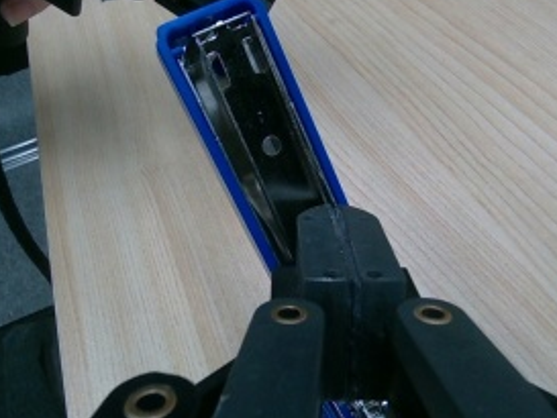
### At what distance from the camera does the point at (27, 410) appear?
roughly 23.5 cm

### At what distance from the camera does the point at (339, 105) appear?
roughly 24.3 cm

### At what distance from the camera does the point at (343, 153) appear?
roughly 22.0 cm

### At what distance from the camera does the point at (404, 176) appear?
roughly 20.6 cm

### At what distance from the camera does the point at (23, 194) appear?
roughly 115.6 cm

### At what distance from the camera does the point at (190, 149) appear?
roughly 23.7 cm

